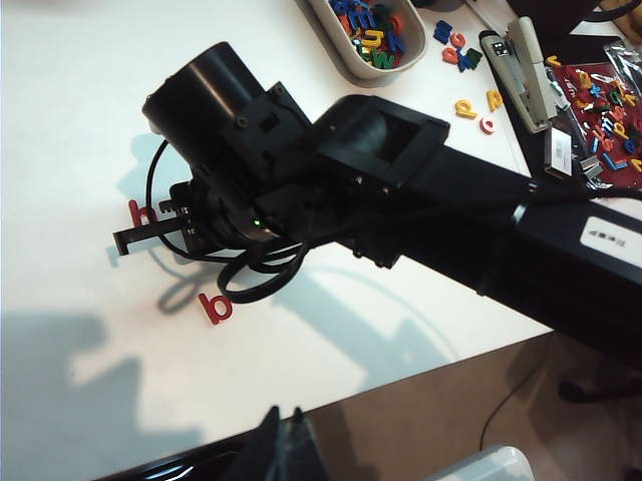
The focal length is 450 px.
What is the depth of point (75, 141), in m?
0.42
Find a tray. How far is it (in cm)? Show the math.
Position in the image: (354, 51)
Endpoints: (330, 41), (425, 41)
Size in the image = 425 − 330 = 95 px
True size ≈ 11.8 cm
Distance = focal length × true size ÷ size in the image = 450 × 11.8 ÷ 95 = 55.9 cm
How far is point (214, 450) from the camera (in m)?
0.40
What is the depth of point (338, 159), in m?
0.20
